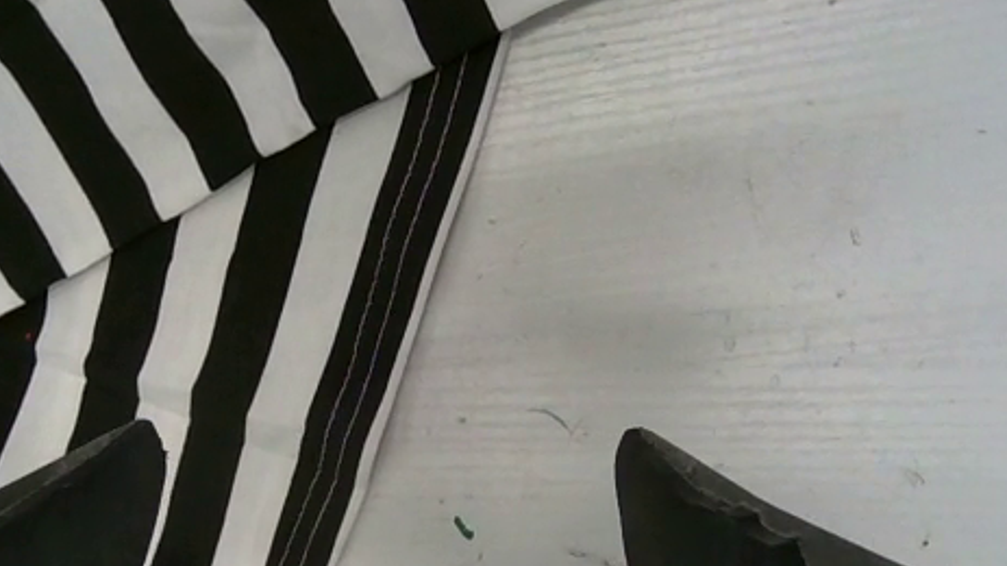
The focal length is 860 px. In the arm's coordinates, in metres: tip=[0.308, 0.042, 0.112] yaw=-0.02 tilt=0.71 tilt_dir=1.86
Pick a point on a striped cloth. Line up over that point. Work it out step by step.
Striped cloth: at (9, 48)
Spot straight below the gripper: (489, 342)
Gap right in the image ≈ -0.146 m
Gap up in the image ≈ 0.083 m
Image right, in the arm's axes = (cos(yaw), sin(yaw)) = (cos(-0.02), sin(-0.02)) = (1.000, -0.020)
Image up, in the arm's axes = (-sin(yaw), cos(yaw)) = (0.020, 1.000)
Move = gap right × image right + gap up × image up = -0.146 × (1.000, -0.020) + 0.083 × (0.020, 1.000) = (-0.144, 0.086) m
Goal = tip + move = (0.308, 0.042) + (-0.144, 0.086) = (0.164, 0.128) m
Distance to move = √((-0.144)² + 0.086²) = 0.168 m
Lined up before the move (within 0.02 m)? 0.168 ≥ 0.02, so no
